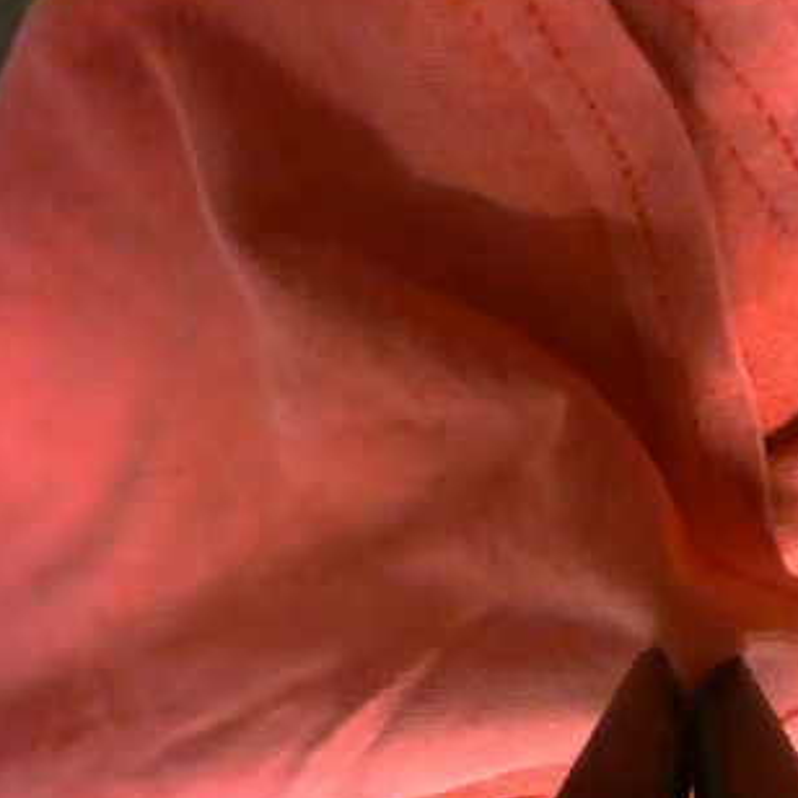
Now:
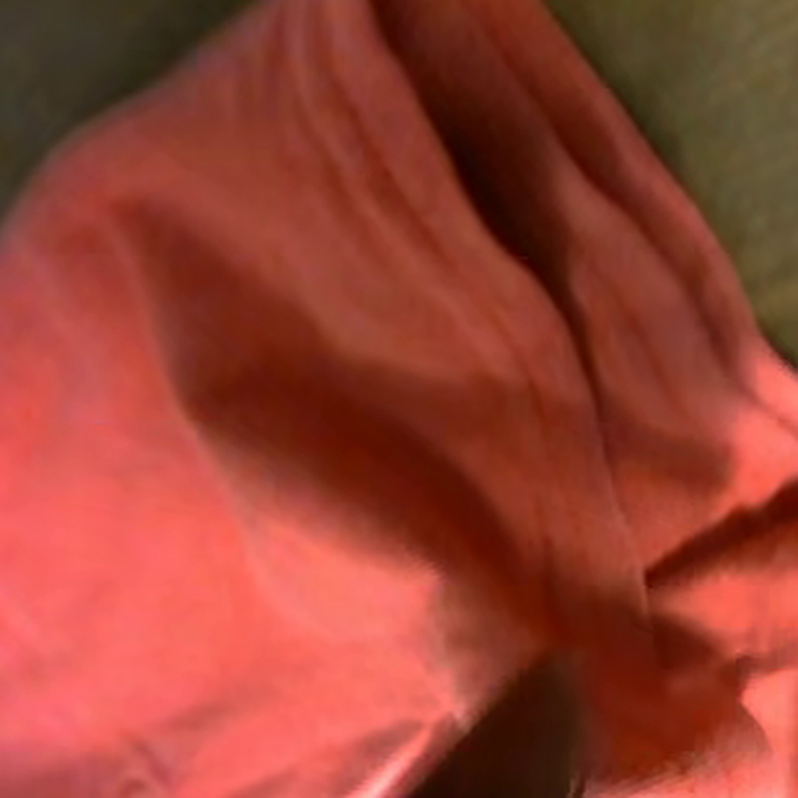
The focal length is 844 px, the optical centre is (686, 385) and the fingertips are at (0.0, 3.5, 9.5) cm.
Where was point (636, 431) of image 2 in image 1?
[767, 263]
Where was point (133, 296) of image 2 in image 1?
[168, 113]
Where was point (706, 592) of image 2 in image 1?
out of view
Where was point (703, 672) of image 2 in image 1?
out of view
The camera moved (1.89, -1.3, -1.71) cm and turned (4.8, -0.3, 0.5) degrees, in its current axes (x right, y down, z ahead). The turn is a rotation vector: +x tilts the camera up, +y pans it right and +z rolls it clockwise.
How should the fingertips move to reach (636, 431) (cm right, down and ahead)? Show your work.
In image 1: (767, 263)
Lens distortion: small
Corrected for the turn = (767, 263) rotated by (-4.8, 0.3, -0.5) degrees = (770, 334)
Shift in x = 770 − 636 = 134 px
Pixels from centre = 770 − 686 = 84 px
Depth = (focal length × move right − pixels from centre × move ahead) ÷ shift = (844 × 1.89 − 84 × (-1.71)) ÷ 134 = (1595.16 − (-143.64)) ÷ 134 = 1738.8 ÷ 134 = 13.0 cm
Right of the camera = (x − centre x) × depth ÷ focal length = (636 − 686) × 13.0 ÷ 844 = -0.8 cm
Down from the camera = (y − centre y) × depth ÷ focal length = (431 − 385) × 13.0 ÷ 844 = 0.7 cm
Offset = (right, down, depth) − fingertips = (-0.8, 0.7, 13.0) − (0.0, 3.5, 9.5) = (-0.8, -2.8, 3.5) cm
Between the fingers? no
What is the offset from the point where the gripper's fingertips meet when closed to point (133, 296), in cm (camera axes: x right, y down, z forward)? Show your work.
In image 1: (168, 113)
Lens distortion: small
Corrected for the turn = (168, 113) rotated by (-4.8, 0.3, -0.5) degrees = (184, 194)
Shift in y = 194 − 296 = -102 px
Pixels from centre = 194 − 385 = -191 px
Depth = (focal length × move down − pixels from centre × move ahead) ÷ shift = (844 × (-1.3) − (-191) × (-1.71)) ÷ (-102) = (-1097.2 − 326.61) ÷ (-102) = -1423.81 ÷ (-102) = 14.0 cm
Right of the camera = (x − centre x) × depth ÷ focal length = (133 − 686) × 14.0 ÷ 844 = -9.2 cm
Down from the camera = (y − centre y) × depth ÷ focal length = (296 − 385) × 14.0 ÷ 844 = -1.5 cm
Offset = (right, down, depth) − fingertips = (-9.2, -1.5, 14.0) − (0.0, 3.5, 9.5) = (-9.2, -5.0, 4.5) cm
Between the fingers? no
